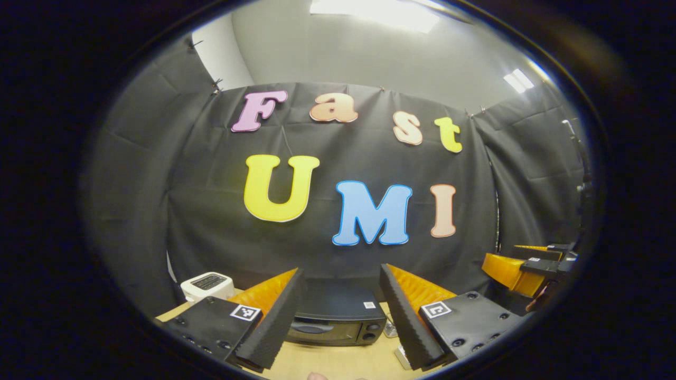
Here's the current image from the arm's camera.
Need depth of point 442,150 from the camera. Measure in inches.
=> Roughly 32.0 in.
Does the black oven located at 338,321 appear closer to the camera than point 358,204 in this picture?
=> Yep.
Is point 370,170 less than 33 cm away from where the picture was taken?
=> Nope.
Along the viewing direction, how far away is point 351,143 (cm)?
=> Roughly 76.7 cm.
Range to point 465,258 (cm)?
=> Roughly 71.9 cm.
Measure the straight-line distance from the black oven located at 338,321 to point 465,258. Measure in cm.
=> Roughly 84.6 cm.
